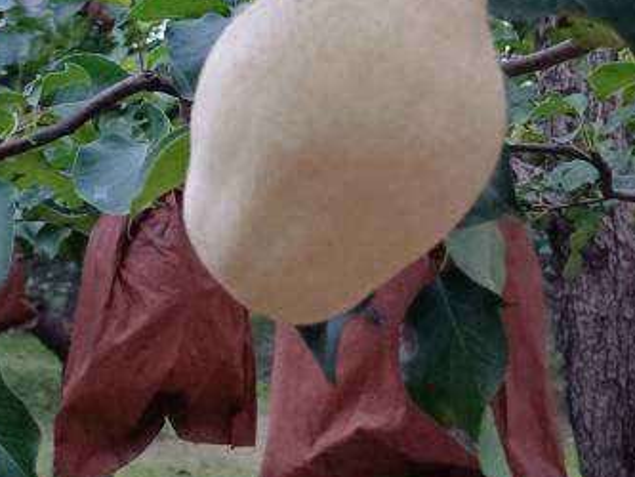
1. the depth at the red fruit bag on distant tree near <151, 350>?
Looks like 110.7cm.
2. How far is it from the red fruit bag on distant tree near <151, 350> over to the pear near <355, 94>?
Just about 55.2cm.
